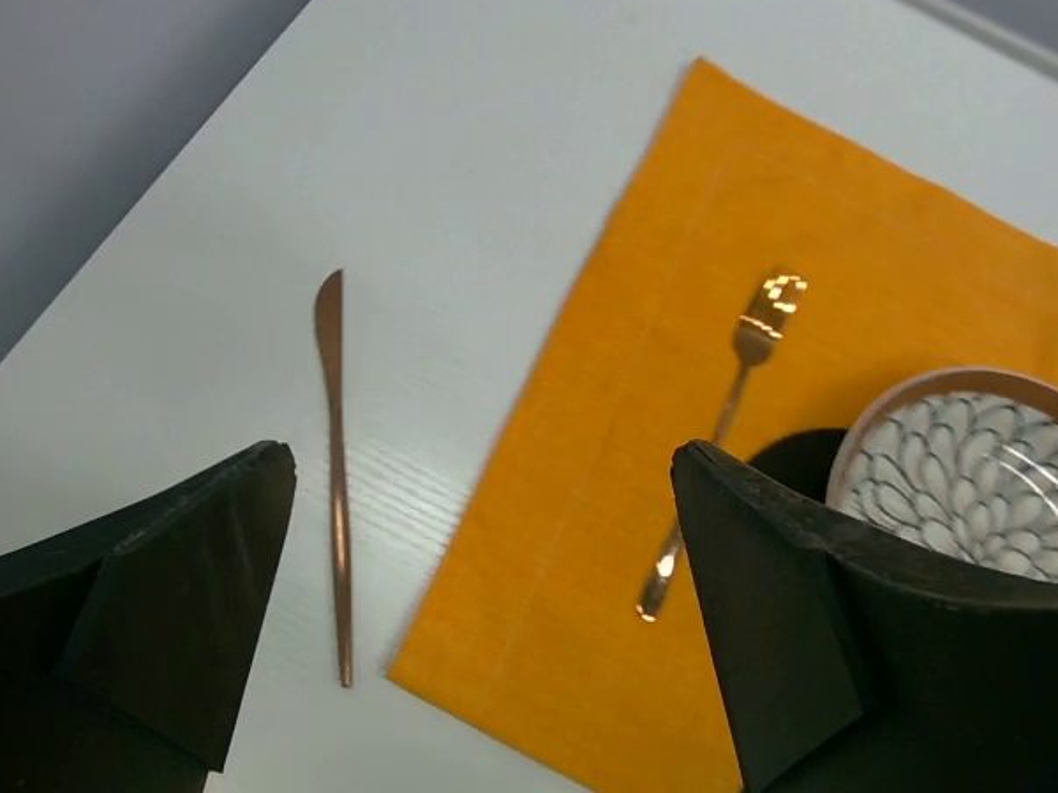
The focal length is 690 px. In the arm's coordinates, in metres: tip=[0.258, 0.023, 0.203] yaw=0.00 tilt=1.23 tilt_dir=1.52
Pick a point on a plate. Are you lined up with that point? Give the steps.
Plate: at (954, 462)
Where the gripper would land if lowered vertically: (446, 546)
Gap right in the picture ~ 0.279 m
Gap up in the picture ~ 0.045 m
Picture right, in the arm's axes = (cos(yaw), sin(yaw)) = (cos(0.00), sin(0.00)) = (1.000, 0.000)
Picture up, in the arm's axes = (-sin(yaw), cos(yaw)) = (0.000, 1.000)
Move = gap right * picture right + gap up * picture up = 0.279 * (1.000, 0.000) + 0.045 * (0.000, 1.000) = (0.279, 0.045) m
New position = tip + move = (0.258, 0.023) + (0.279, 0.045) = (0.537, 0.068) m
Distance to move = sqrt(0.279**2 + 0.045**2) = 0.283 m
Lined up (within 0.02 m)? 0.283 >= 0.02, so no
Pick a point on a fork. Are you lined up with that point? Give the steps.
Fork: at (774, 303)
Where the gripper would land if lowered vertically: (446, 546)
Gap right in the picture ~ 0.188 m
Gap up in the picture ~ 0.138 m
Picture right, in the arm's axes = (cos(yaw), sin(yaw)) = (cos(0.00), sin(0.00)) = (1.000, 0.000)
Picture up, in the arm's axes = (-sin(yaw), cos(yaw)) = (0.000, 1.000)
Move = gap right * picture right + gap up * picture up = 0.188 * (1.000, 0.000) + 0.138 * (0.000, 1.000) = (0.188, 0.138) m
New position = tip + move = (0.258, 0.023) + (0.188, 0.138) = (0.446, 0.161) m
Distance to move = sqrt(0.188**2 + 0.138**2) = 0.233 m
Lined up (within 0.02 m)? 0.233 >= 0.02, so no
